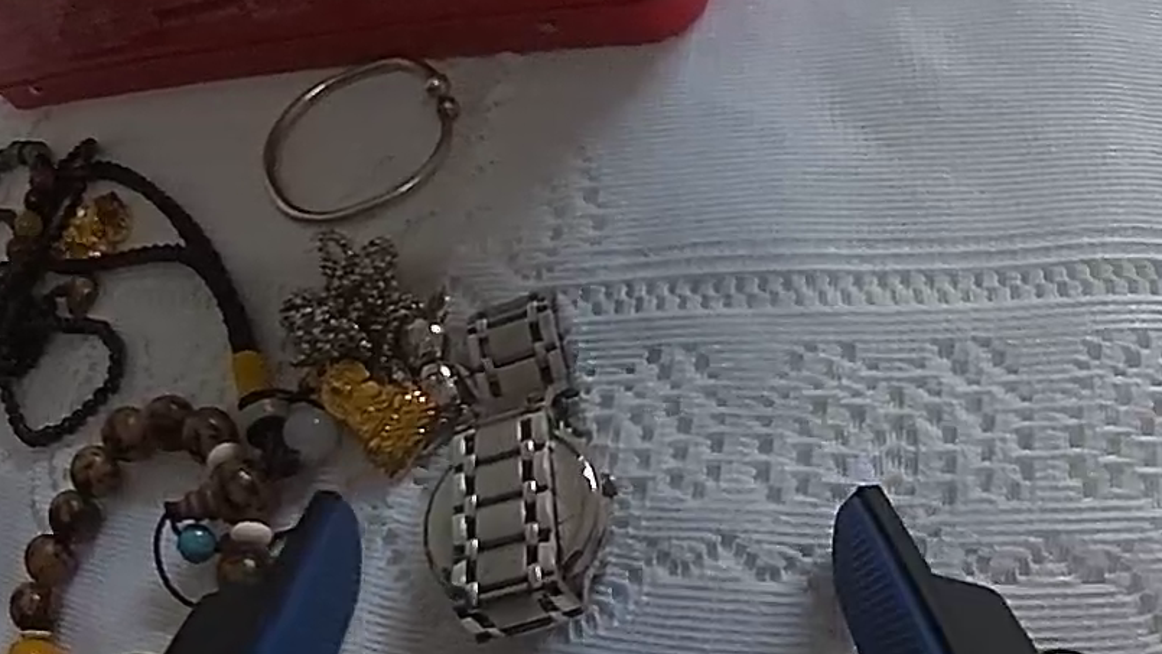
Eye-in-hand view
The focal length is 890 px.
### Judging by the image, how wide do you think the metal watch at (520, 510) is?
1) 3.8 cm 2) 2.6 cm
2

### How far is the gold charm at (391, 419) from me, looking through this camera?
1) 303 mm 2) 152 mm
2

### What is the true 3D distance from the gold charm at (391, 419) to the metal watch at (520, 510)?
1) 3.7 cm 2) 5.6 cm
1

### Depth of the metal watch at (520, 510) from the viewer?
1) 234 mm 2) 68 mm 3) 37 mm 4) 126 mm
4

